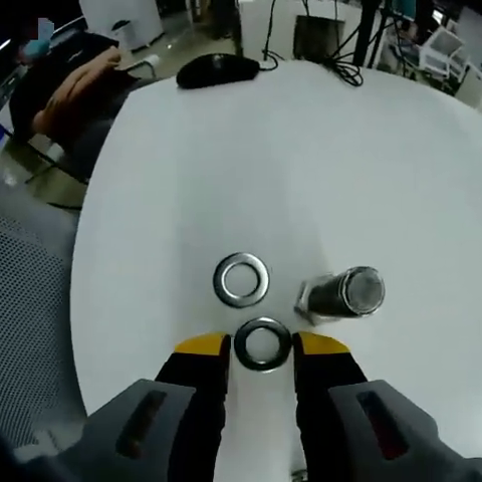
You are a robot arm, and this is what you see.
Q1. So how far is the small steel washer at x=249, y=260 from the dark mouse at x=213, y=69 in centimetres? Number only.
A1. 25

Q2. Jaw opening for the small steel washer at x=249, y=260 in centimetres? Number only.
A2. 4

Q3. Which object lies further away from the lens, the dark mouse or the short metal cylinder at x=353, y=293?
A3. dark mouse

